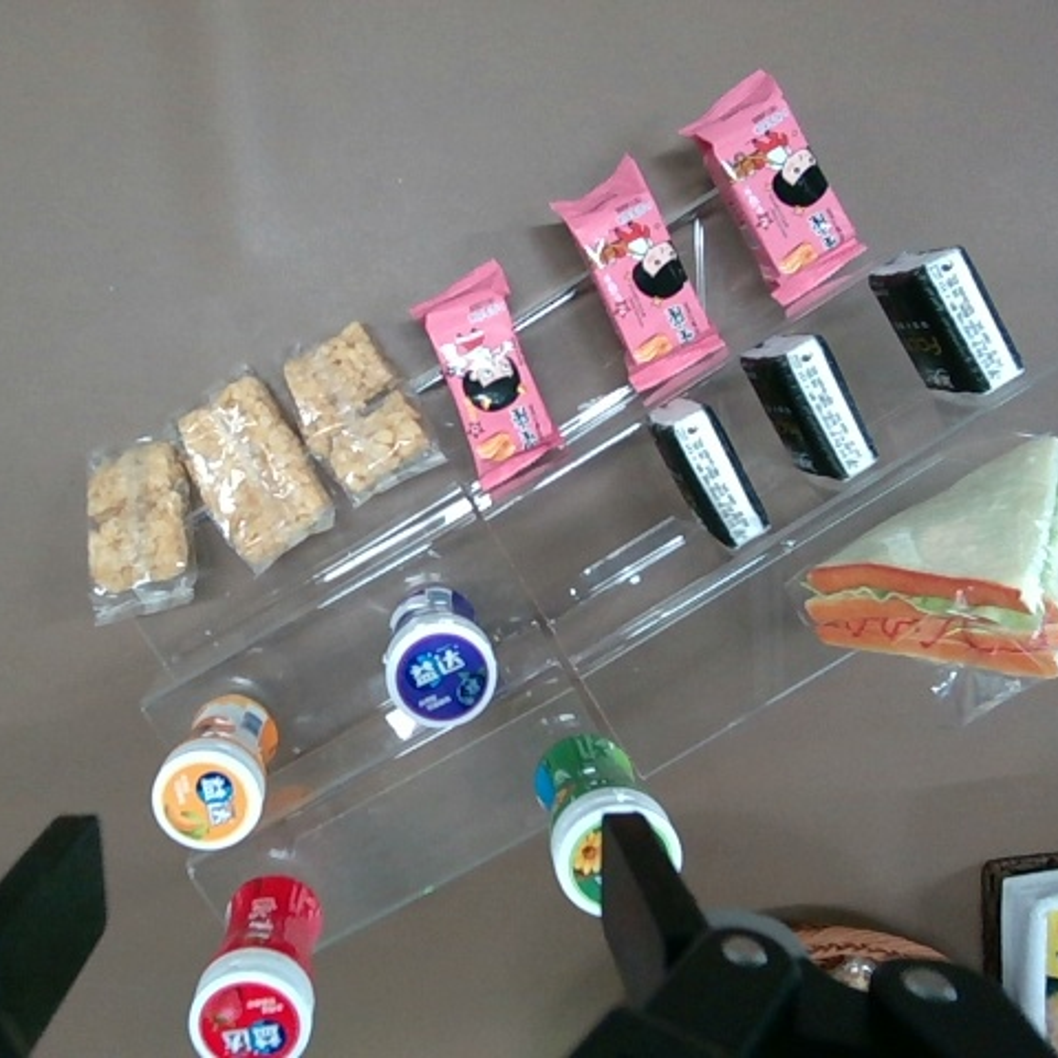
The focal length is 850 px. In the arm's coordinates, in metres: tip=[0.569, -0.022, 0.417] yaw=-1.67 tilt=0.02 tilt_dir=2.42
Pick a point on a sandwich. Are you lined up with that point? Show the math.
Sandwich: at (979, 578)
Spot straight below the gripper: (410, 517)
Gap right in the image ≈ 0.234 m
Gap up in the image ≈ 0.002 m
Image right, in the arm's axes = (cos(yaw), sin(yaw)) = (cos(-1.67), sin(-1.67)) = (-0.099, -0.995)
Image up, in the arm's axes = (-sin(yaw), cos(yaw)) = (0.995, -0.099)
Move = gap right × image right + gap up × image up = 0.234 × (-0.099, -0.995) + 0.002 × (0.995, -0.099) = (-0.021, -0.233) m
Target = tip + move = (0.569, -0.022) + (-0.021, -0.233) = (0.548, -0.255) m
Distance to move = √((-0.021)² + (-0.233)²) = 0.234 m
Lined up (within 0.02 m)? 0.234 ≥ 0.02, so no
